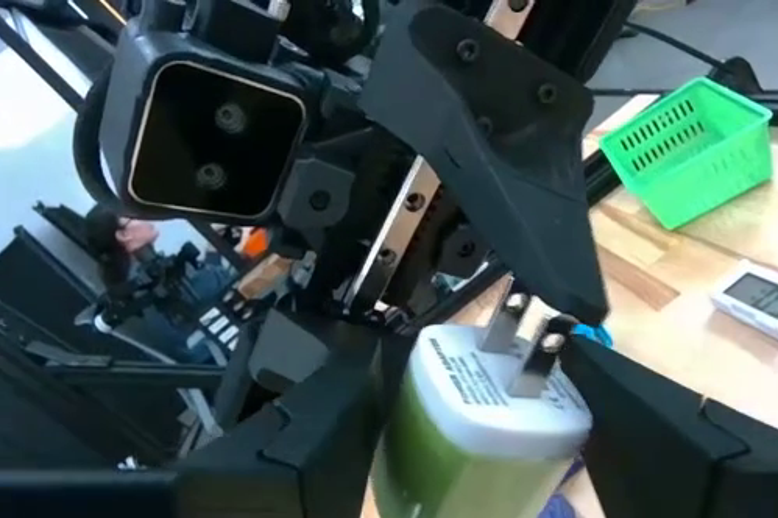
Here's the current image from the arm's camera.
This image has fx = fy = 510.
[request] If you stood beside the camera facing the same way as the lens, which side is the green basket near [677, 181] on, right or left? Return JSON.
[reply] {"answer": "right"}
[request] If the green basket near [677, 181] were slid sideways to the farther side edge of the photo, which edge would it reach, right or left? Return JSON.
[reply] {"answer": "left"}
